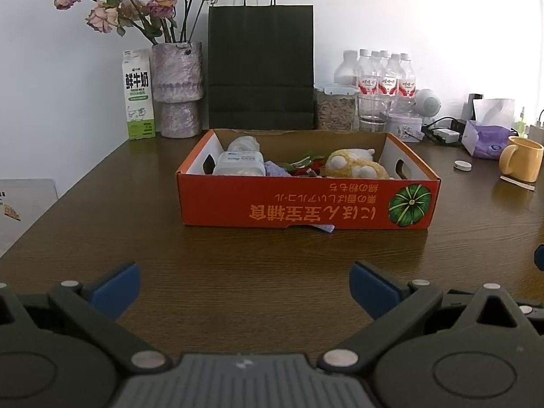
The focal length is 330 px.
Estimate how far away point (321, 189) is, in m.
0.379
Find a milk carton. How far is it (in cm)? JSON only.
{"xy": [137, 92], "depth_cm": 79.7}
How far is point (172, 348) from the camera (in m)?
0.241
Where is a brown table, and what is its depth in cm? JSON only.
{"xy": [159, 248], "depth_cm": 37.7}
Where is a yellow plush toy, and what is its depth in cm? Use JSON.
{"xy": [354, 164], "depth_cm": 47.8}
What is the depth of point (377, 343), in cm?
6.3
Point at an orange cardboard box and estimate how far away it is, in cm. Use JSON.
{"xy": [305, 206], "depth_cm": 39.1}
